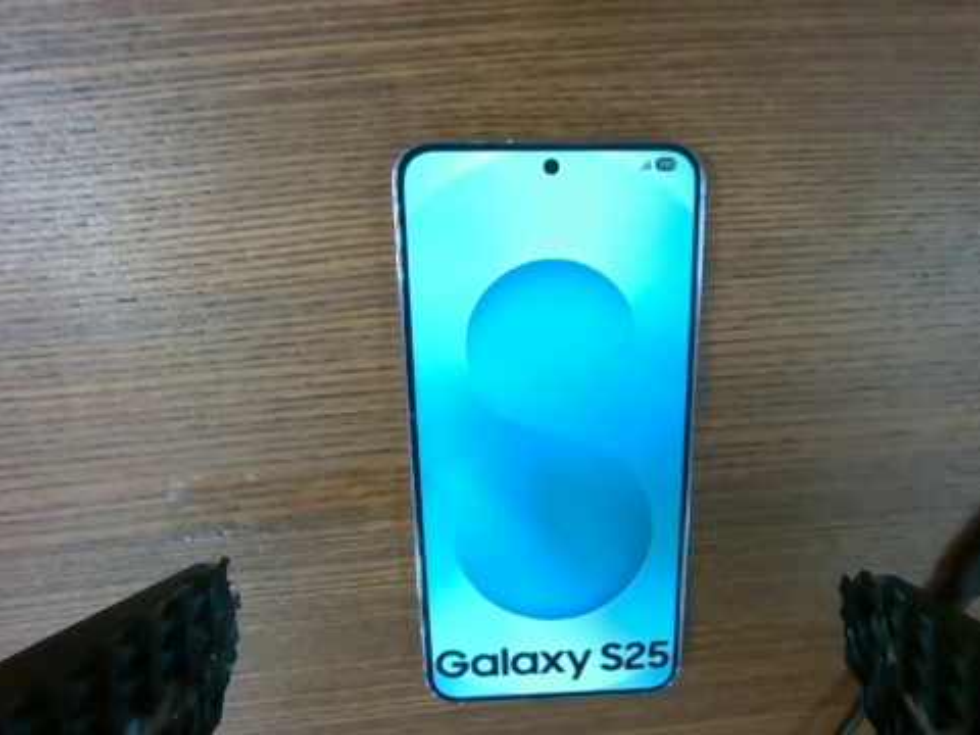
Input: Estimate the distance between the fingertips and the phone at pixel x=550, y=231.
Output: About 8.7 cm
